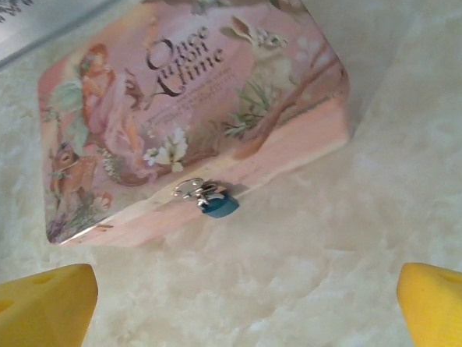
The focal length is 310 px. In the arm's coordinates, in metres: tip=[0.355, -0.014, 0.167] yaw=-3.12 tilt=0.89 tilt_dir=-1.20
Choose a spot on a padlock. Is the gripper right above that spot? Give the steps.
Padlock: pixel (213, 200)
Where the gripper would land: (326, 278)
Offset right in the picture ~ -0.073 m
Offset up in the picture ~ 0.057 m
Picture right, in the arm's axes = (cos(yaw), sin(yaw)) = (cos(-3.12), sin(-3.12)) = (-1.000, -0.022)
Picture up, in the arm's axes = (-sin(yaw), cos(yaw)) = (0.022, -1.000)
Move = offset right * picture right + offset up * picture up = -0.073 * (-1.000, -0.022) + 0.057 * (0.022, -1.000) = (0.074, -0.055) m
New position = tip + move = (0.355, -0.014) + (0.074, -0.055) = (0.429, -0.069) m
Length of the move = sqrt(0.074**2 + (-0.055)**2) = 0.092 m
Lined up (within 0.02 m)? 0.092 >= 0.02, so no
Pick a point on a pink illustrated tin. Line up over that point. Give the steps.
Pink illustrated tin: pixel (191, 90)
Where the gripper would land: (326, 278)
Offset right in the picture ~ -0.068 m
Offset up in the picture ~ 0.127 m
Picture right, in the arm's axes = (cos(yaw), sin(yaw)) = (cos(-3.12), sin(-3.12)) = (-1.000, -0.022)
Picture up, in the arm's axes = (-sin(yaw), cos(yaw)) = (0.022, -1.000)
Move = offset right * picture right + offset up * picture up = -0.068 * (-1.000, -0.022) + 0.127 * (0.022, -1.000) = (0.071, -0.126) m
New position = tip + move = (0.355, -0.014) + (0.071, -0.126) = (0.426, -0.140) m
Length of the move = sqrt(0.071**2 + (-0.126)**2) = 0.145 m
Lined up before the move (within 0.02 m)? 0.145 >= 0.02, so no
